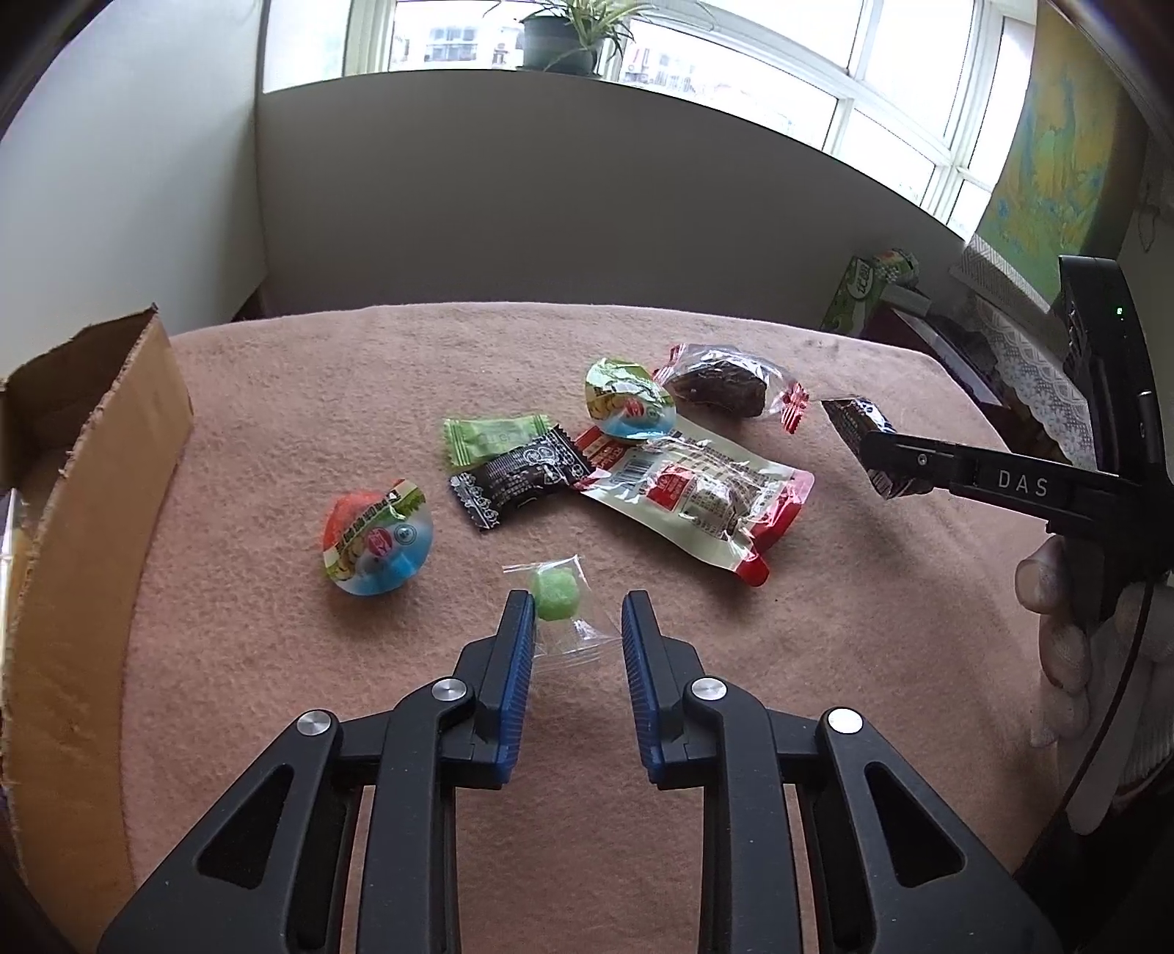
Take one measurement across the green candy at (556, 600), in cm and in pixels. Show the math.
Physical size ≈ 1.5 cm
Edges: (550, 568), (560, 619)
Apparent size = sqrt((560 - 550)^2 + (619 - 568)^2) = 52 px
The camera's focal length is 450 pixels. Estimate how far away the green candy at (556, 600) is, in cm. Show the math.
Distance = focal length * physical size / apparent size = 450 * 1.5 / 52 = 13.0 cm
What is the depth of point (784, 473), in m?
0.193
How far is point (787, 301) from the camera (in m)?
0.821
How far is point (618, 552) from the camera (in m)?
0.166
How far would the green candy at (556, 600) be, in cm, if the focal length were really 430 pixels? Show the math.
Distance = focal length * physical size / apparent size = 430 * 1.5 / 52 = 12.4 cm
